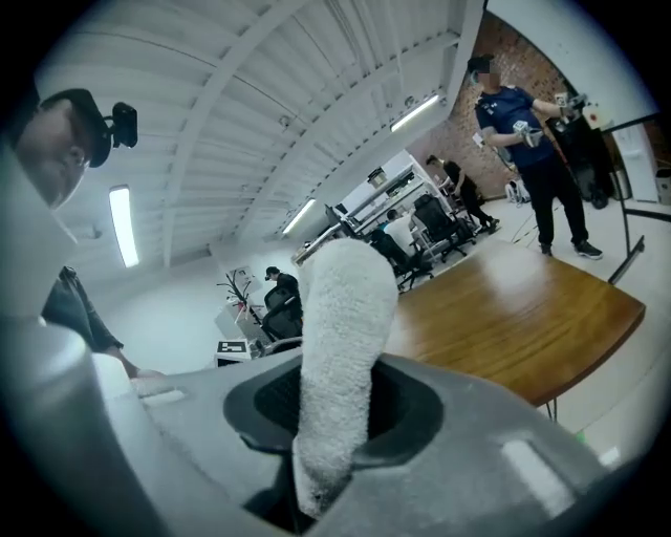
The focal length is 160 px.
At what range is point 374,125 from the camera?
2537 mm

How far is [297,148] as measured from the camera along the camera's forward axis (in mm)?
2053

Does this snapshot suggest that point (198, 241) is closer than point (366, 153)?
Yes

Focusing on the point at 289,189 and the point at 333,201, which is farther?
the point at 333,201

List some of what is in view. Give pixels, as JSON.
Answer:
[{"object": "cloth", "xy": [342, 337]}]

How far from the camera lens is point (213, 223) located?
2.427m

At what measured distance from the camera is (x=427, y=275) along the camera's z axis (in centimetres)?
245.3

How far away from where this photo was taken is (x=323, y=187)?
370.1 centimetres

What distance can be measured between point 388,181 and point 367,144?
1.080m

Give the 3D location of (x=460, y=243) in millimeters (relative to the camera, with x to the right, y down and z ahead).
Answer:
(2232, -474, 2422)

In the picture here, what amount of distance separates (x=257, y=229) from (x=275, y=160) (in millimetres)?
1968

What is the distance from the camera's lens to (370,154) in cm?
333.6

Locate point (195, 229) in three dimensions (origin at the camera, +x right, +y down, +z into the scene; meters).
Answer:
(-2.467, -0.712, 2.169)

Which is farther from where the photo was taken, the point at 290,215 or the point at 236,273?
the point at 290,215

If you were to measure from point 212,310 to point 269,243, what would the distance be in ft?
7.833

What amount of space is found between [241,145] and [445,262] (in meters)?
3.486

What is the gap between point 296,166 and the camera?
2545 mm

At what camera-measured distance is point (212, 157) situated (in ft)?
4.517
